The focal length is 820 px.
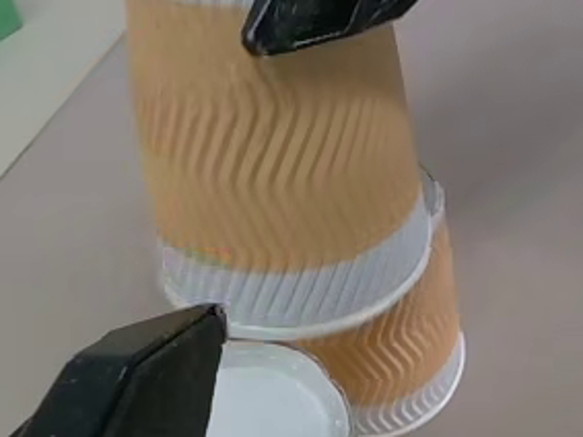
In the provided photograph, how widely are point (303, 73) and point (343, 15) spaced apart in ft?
0.062

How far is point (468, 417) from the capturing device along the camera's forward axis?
27.8cm

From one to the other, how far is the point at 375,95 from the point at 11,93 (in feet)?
1.007

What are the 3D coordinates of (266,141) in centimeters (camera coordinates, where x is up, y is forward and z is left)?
(1.6, 17.4, 0.4)

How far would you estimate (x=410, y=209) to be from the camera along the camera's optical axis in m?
0.210

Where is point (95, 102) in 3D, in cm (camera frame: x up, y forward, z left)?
(5.7, 43.0, 9.4)

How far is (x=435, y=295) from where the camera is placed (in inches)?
10.09

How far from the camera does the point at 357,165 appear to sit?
0.186m

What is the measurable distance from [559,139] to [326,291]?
0.221 metres

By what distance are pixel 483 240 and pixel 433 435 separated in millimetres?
97

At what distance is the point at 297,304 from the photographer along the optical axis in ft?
0.666

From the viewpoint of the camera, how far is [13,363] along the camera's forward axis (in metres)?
0.317

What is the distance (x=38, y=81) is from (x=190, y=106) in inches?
11.68

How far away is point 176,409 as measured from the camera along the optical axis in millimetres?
85

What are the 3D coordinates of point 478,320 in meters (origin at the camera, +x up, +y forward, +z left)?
(-0.039, 0.308, -0.073)

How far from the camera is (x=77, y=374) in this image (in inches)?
3.05

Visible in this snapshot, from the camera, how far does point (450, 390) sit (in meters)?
0.284
